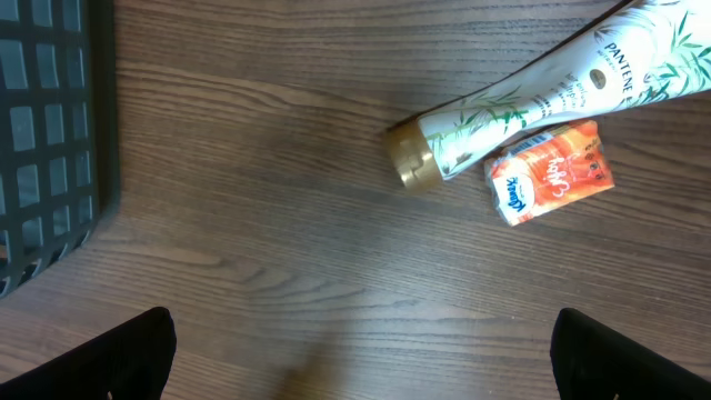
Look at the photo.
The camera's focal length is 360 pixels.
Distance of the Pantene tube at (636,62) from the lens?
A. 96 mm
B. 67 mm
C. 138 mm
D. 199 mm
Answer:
D. 199 mm
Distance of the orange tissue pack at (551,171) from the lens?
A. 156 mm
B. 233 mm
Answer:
B. 233 mm
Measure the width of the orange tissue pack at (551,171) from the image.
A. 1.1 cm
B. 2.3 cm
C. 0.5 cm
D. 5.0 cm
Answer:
D. 5.0 cm
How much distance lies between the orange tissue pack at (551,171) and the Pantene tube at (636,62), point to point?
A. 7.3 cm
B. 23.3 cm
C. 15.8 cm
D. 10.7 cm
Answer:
A. 7.3 cm
